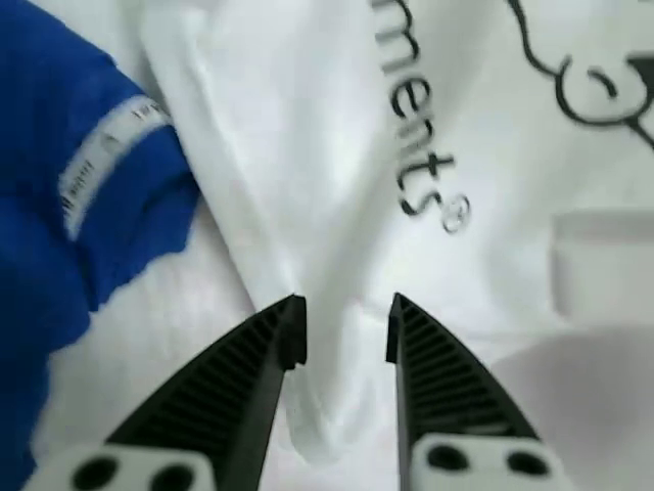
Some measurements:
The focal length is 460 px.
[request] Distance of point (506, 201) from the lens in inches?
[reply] 6.5 inches
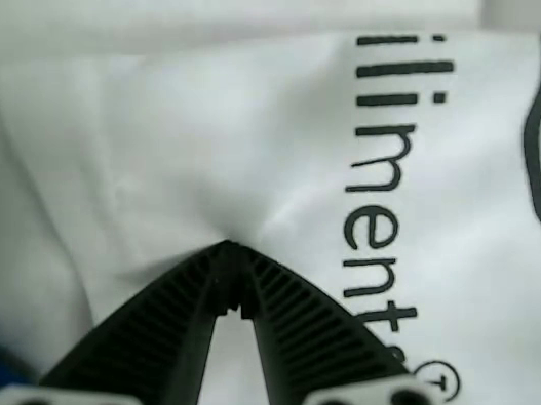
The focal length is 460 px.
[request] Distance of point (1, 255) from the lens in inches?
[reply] 5.2 inches
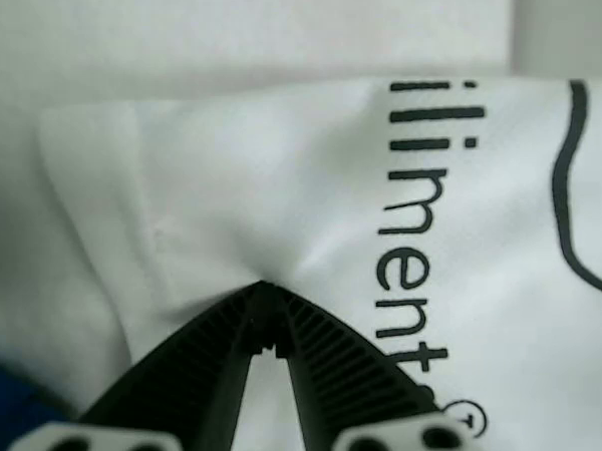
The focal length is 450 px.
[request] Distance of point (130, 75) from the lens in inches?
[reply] 4.9 inches
